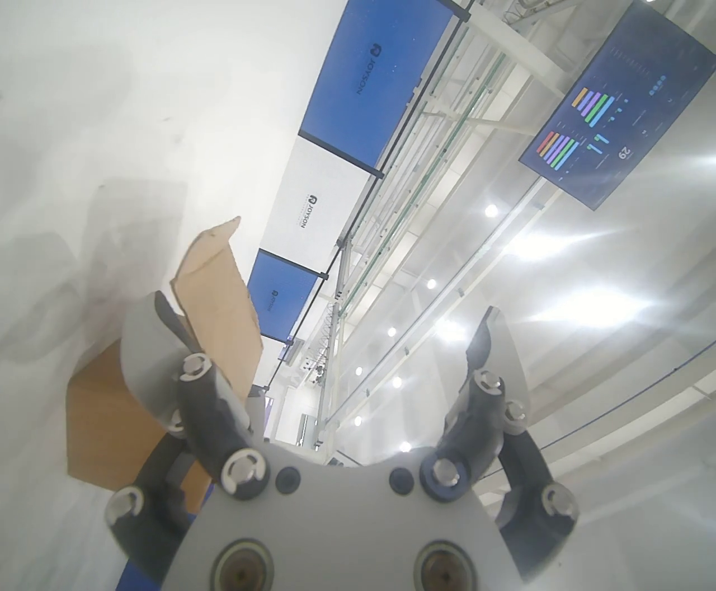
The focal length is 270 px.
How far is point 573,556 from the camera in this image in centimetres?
339.2

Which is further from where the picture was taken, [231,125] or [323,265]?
[323,265]

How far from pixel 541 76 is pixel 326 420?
7.180m

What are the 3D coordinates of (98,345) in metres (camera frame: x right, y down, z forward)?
(-0.134, 0.027, 0.137)

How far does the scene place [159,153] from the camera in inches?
4.81

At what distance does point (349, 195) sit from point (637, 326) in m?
4.135

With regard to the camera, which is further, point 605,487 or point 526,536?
point 605,487

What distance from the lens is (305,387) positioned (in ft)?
23.800

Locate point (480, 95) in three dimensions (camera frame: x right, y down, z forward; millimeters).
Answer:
(2039, -3071, 3962)

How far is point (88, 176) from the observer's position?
0.288ft

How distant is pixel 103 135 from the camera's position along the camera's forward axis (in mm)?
87

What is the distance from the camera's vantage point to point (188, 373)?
79 mm

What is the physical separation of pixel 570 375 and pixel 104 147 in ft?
17.829

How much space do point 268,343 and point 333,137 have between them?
3069 millimetres

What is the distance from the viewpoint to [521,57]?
2399mm

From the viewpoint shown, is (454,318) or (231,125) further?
(454,318)

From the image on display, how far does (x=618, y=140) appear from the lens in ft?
7.137

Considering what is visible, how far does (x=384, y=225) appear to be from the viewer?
5.842 meters

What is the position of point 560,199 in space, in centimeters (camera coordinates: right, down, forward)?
(282.9, -127.5, 343.6)

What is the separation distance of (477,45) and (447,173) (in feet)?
6.326

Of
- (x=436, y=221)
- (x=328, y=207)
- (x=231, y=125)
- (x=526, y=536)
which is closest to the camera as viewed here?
(x=526, y=536)

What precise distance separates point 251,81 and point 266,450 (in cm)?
23.0

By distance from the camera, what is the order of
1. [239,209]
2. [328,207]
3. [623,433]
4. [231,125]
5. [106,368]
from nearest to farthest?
[106,368] < [231,125] < [239,209] < [328,207] < [623,433]
